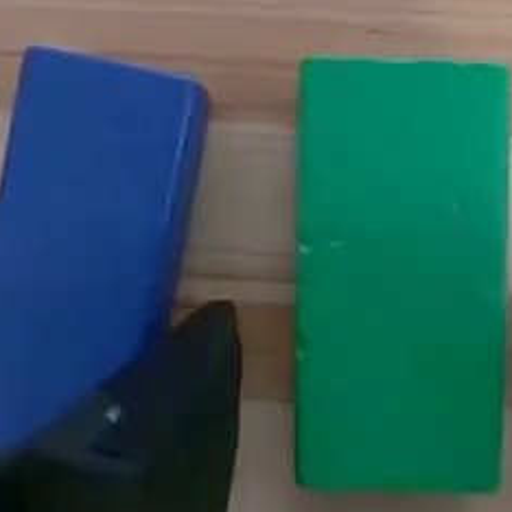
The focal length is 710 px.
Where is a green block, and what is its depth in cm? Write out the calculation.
Position in the image: (403, 121)
Edges: (397, 488), (407, 62)
Size in the image = sqrt((407 - 397)^2 + (488 - 62)^2) = 426 px
Real size ≈ 5.8 cm
Distance from the camera = focal length * real size / size in the image = 710 * 5.8 / 426 = 9.7 cm
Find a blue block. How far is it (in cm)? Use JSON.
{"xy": [108, 134], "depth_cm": 9.6}
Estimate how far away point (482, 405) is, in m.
0.098
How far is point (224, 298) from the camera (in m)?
0.111
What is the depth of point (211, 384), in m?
0.085
